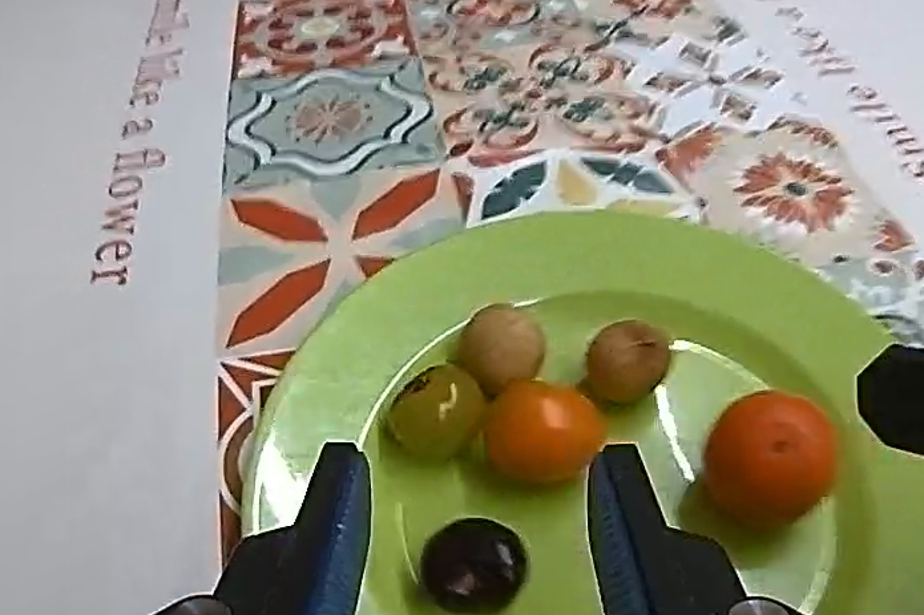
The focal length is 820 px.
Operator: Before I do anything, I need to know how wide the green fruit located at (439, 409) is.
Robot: 29 mm
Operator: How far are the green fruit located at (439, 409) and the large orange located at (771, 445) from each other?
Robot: 95 mm
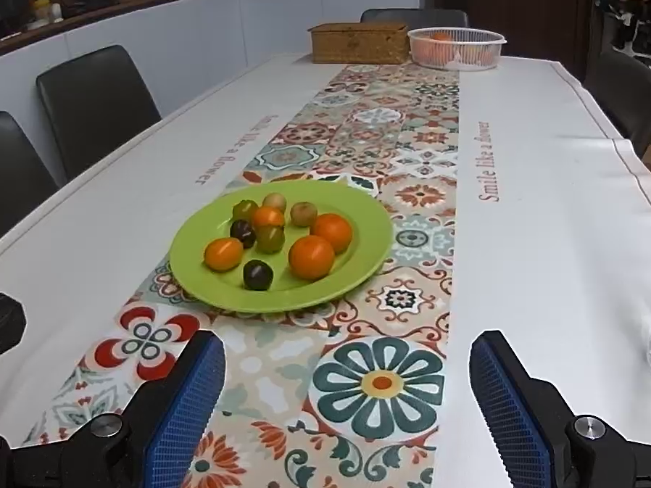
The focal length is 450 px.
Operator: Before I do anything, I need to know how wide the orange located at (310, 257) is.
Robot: 39 mm
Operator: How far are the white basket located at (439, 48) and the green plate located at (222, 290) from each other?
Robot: 876 mm
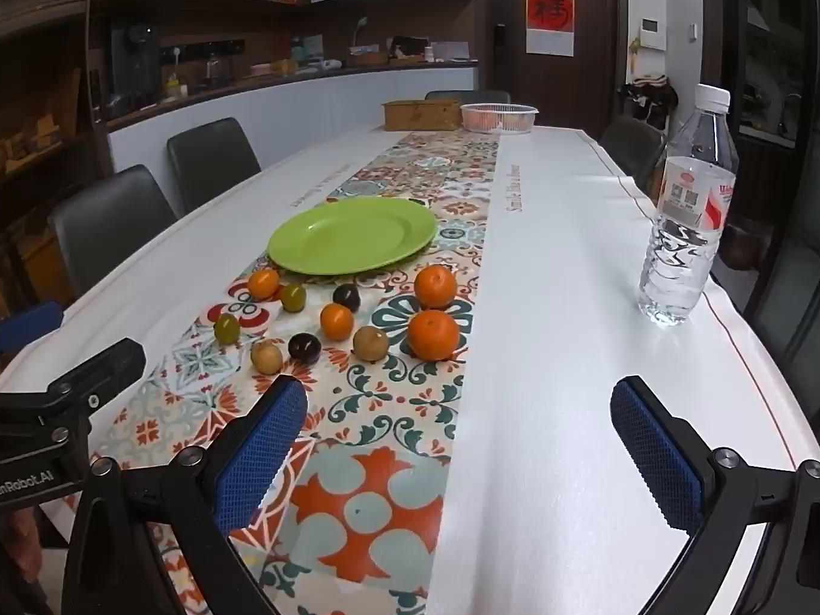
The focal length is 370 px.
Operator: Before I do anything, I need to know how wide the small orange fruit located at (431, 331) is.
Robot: 39 mm
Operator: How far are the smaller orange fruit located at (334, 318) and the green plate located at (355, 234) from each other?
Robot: 201 mm
